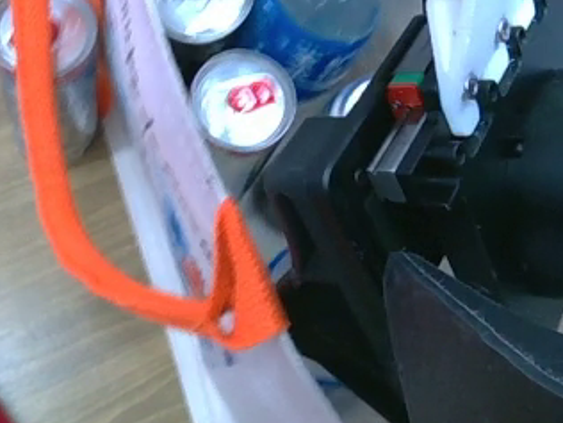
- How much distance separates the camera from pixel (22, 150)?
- About 43.3 cm
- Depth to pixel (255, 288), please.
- About 20.0 cm
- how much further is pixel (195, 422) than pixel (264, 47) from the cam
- About 7.0 cm
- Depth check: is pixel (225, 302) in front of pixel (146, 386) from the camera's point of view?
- Yes
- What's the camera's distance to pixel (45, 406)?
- About 40.2 cm
